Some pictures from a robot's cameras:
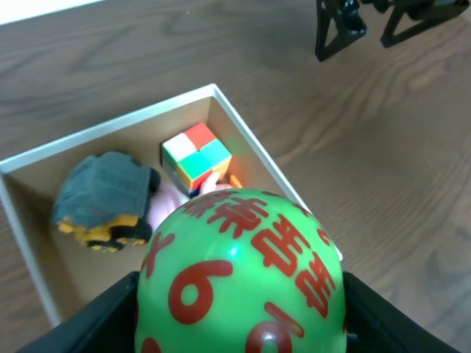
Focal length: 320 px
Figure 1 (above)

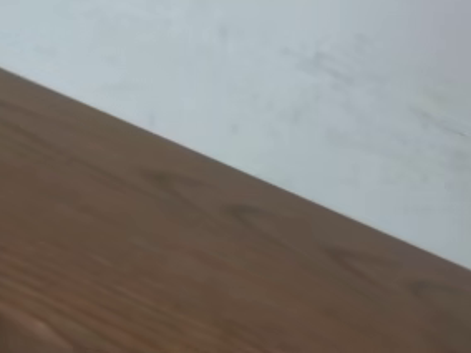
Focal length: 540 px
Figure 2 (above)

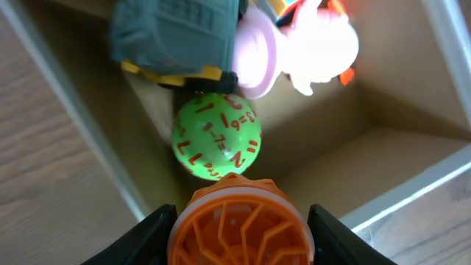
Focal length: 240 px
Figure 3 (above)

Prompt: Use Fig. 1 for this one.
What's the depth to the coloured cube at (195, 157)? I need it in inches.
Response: 12.0 inches.

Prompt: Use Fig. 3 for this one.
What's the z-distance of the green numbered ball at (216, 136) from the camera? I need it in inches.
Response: 5.7 inches.

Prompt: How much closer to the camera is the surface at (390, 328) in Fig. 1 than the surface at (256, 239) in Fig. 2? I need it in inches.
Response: 17.3 inches.

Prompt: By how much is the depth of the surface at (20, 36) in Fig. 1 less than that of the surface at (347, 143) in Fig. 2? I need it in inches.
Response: 8.1 inches.

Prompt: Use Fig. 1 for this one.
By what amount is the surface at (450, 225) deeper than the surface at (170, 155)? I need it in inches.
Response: 3.5 inches.

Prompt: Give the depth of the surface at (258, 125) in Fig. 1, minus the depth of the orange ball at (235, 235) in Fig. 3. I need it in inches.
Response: 12.8 inches.

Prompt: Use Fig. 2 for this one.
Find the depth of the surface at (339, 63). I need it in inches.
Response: 22.4 inches.

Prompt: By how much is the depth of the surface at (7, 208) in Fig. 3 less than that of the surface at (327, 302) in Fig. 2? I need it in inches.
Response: 10.0 inches.

